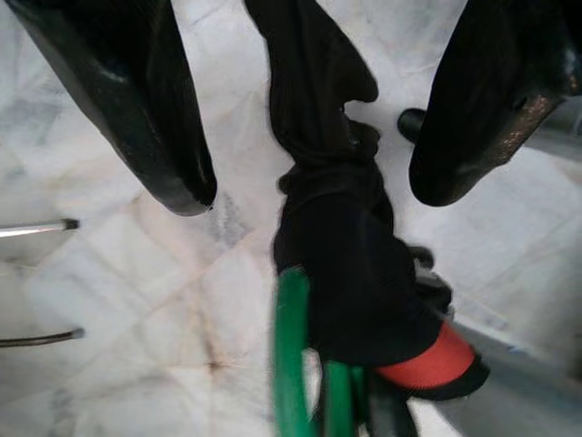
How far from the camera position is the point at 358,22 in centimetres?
74.6

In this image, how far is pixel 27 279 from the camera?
94.2 centimetres

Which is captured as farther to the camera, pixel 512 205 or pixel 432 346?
pixel 512 205

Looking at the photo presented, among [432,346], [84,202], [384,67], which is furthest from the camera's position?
[84,202]

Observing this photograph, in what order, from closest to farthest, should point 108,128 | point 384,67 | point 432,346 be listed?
point 108,128, point 432,346, point 384,67

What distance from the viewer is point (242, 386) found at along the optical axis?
0.997m

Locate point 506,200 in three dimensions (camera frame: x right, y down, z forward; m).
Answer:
(0.483, -0.048, 0.798)

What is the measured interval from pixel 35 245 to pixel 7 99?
363mm

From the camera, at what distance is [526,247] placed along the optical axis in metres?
0.809

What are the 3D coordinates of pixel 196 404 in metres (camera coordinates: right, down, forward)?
(-0.269, 0.522, 1.018)

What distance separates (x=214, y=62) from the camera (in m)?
0.793

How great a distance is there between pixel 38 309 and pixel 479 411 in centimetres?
108.8

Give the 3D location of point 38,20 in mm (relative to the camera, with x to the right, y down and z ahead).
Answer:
(-50, -40, 71)

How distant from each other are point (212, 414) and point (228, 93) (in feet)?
2.873

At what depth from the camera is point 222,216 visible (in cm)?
87.4

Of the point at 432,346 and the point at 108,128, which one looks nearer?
the point at 108,128

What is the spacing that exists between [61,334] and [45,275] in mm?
161

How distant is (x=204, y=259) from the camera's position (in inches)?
35.62

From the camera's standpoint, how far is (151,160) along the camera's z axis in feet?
0.223

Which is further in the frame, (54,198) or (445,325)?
(54,198)

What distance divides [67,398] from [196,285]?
53.7 cm

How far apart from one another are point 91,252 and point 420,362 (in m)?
0.940

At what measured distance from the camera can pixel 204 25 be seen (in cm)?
77.8
